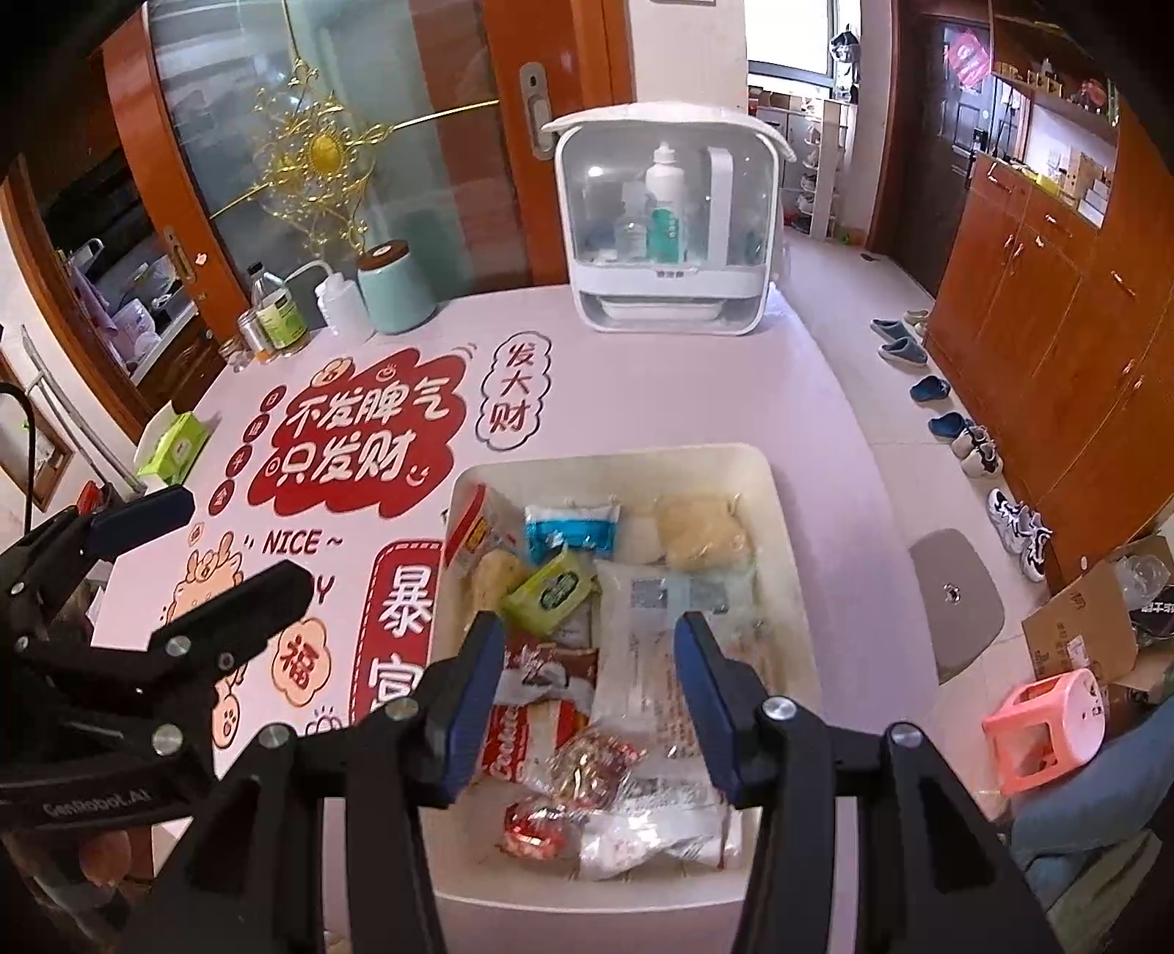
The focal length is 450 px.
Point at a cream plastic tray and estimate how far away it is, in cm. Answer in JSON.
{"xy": [470, 872], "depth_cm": 23.6}
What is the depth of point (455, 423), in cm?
49.3
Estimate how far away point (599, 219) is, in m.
0.44
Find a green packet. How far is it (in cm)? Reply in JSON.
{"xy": [556, 591], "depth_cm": 32.1}
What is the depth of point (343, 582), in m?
0.39
